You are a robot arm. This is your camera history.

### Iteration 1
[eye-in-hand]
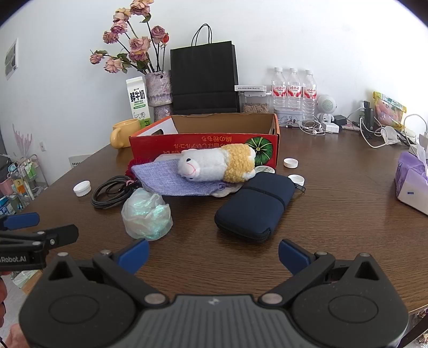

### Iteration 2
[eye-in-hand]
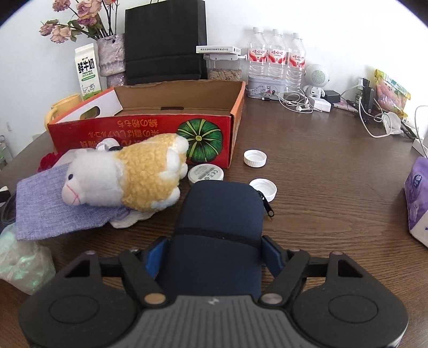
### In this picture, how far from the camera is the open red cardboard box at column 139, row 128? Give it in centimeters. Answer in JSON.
{"estimate_cm": 22.6}

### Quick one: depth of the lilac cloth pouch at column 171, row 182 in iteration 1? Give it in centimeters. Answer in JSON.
{"estimate_cm": 29.1}

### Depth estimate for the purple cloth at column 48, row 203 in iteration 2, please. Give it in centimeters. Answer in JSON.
{"estimate_cm": 14.8}

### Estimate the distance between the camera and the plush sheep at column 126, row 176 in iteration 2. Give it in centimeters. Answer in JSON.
{"estimate_cm": 14.6}

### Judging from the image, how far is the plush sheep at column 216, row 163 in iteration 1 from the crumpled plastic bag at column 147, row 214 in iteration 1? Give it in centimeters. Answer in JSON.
{"estimate_cm": 12.3}

